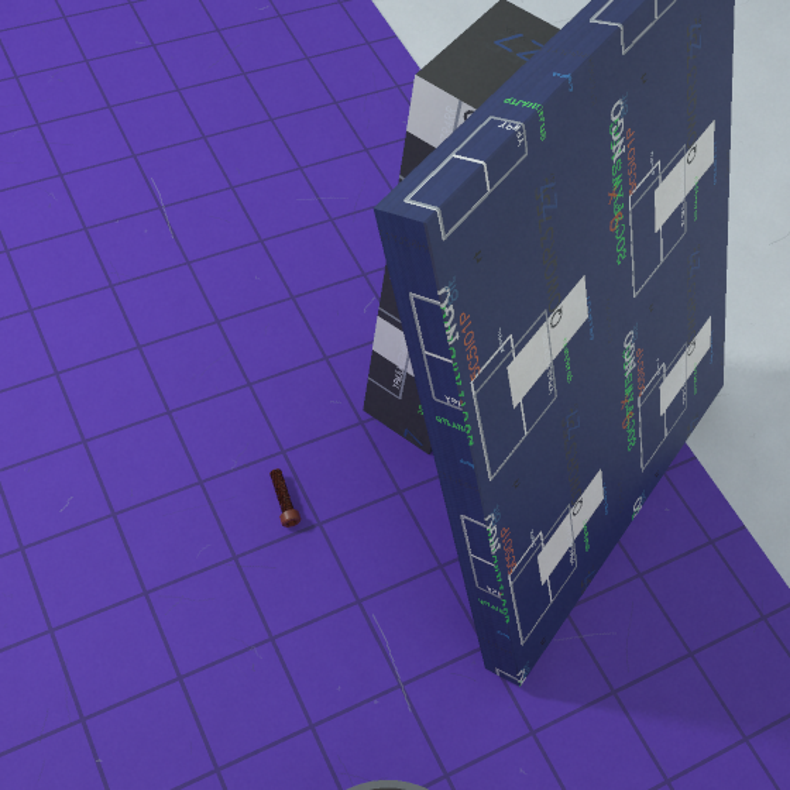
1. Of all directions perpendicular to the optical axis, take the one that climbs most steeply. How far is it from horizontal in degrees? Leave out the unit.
34
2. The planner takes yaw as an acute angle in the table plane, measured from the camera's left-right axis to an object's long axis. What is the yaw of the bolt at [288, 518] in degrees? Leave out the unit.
71
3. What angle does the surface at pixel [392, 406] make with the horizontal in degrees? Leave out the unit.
90
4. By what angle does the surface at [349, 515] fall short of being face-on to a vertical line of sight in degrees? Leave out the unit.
0
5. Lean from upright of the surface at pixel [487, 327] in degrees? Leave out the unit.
21
